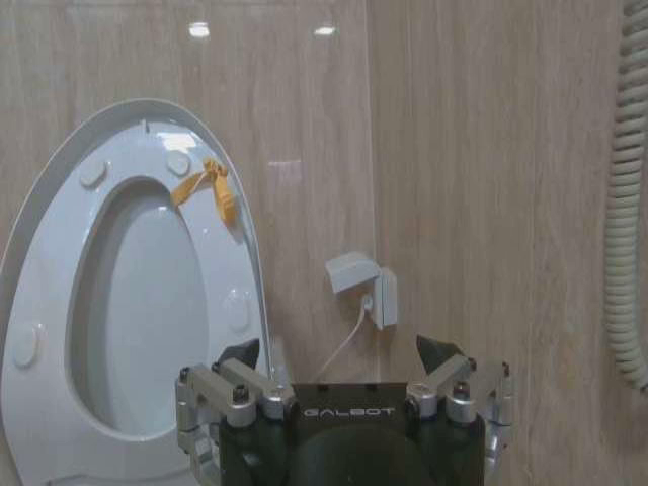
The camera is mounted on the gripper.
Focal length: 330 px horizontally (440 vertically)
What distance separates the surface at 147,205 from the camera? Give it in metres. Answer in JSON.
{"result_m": 0.521}
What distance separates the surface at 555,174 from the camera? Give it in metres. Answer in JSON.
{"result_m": 0.295}
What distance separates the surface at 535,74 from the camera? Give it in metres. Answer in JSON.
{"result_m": 0.308}
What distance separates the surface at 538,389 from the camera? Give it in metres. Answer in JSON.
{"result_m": 0.336}
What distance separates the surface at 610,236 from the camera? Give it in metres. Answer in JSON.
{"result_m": 0.249}
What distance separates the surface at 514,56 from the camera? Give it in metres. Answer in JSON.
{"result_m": 0.332}
